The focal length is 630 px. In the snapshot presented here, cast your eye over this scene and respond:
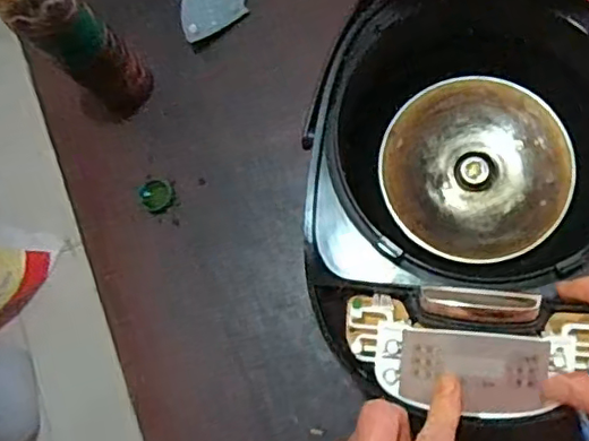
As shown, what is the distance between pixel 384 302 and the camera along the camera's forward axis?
425mm

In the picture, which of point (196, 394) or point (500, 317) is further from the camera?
point (196, 394)

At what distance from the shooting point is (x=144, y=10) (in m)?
0.722

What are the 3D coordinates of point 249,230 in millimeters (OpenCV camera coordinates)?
(-41, 8, 650)

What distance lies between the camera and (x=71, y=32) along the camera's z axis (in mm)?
562

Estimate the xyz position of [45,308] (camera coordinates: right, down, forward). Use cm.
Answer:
(-52.2, 18.2, 151.7)

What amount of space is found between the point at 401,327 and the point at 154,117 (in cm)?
38.8

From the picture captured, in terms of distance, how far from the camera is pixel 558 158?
0.537m

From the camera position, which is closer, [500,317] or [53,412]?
[500,317]

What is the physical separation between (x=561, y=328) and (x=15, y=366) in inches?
49.62

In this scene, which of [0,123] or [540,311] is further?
[0,123]

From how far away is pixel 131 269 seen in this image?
0.654 m

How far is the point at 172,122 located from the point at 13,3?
0.188 m

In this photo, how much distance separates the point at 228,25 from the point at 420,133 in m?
0.269

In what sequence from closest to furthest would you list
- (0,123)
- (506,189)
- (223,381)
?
(506,189), (223,381), (0,123)

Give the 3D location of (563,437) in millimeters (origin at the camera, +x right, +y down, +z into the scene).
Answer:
(244, 197, 556)

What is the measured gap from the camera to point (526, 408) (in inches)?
15.79

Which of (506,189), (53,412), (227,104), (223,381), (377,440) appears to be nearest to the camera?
(377,440)

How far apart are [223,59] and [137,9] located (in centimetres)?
11.1

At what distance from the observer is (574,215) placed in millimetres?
515

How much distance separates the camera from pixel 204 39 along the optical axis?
0.708 m

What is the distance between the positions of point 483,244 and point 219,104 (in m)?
0.318

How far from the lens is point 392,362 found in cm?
42.0
